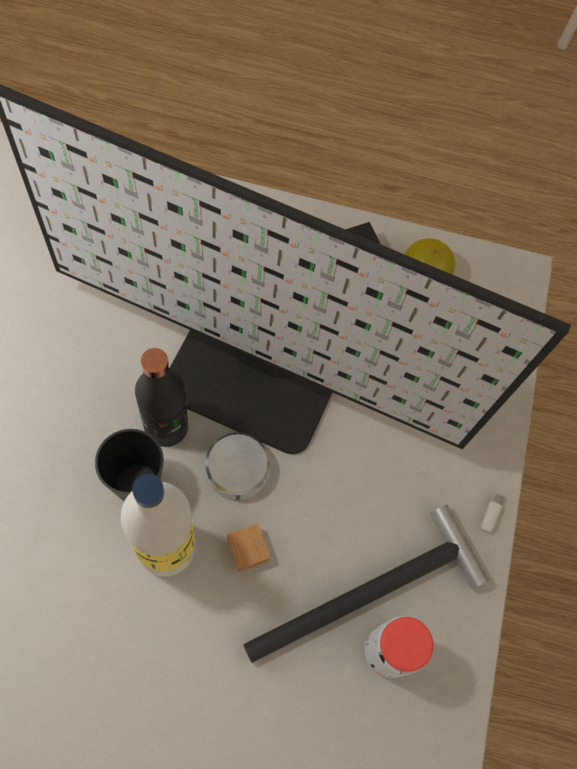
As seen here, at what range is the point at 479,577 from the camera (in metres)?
1.102

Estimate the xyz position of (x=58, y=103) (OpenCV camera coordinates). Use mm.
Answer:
(-592, -726, 2221)

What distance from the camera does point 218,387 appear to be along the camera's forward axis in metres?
1.187

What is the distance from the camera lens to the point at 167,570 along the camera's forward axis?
3.470 feet

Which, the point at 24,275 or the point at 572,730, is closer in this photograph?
the point at 24,275

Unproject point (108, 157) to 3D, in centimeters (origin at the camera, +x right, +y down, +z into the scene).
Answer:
(-17.7, -22.3, 84.5)

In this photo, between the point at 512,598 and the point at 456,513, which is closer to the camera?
the point at 456,513

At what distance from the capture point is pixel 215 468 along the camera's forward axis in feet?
3.671

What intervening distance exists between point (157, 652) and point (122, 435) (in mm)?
273

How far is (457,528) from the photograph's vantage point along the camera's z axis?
3.691ft

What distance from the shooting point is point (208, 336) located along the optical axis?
114.2 centimetres

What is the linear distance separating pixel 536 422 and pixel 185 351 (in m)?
1.082

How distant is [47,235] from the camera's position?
42.22 inches

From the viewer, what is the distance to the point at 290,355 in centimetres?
108.2

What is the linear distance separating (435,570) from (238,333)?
0.402m

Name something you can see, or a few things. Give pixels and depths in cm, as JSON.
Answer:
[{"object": "plug", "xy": [492, 513], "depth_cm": 114.7}, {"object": "hammer", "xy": [379, 587], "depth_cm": 108.9}]

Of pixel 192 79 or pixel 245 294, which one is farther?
pixel 192 79

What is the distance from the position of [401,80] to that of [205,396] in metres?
1.485
